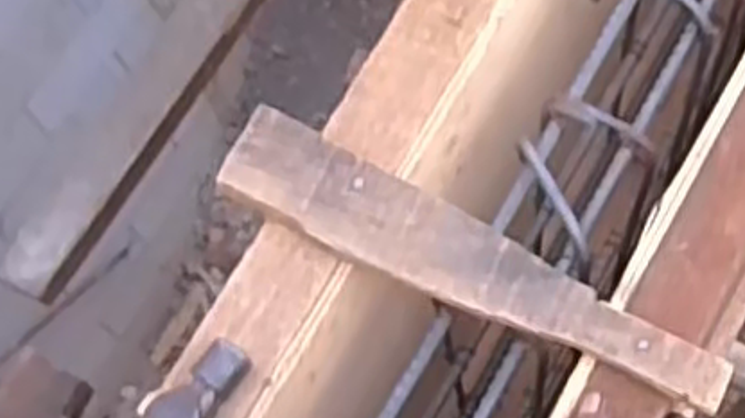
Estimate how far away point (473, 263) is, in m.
0.672
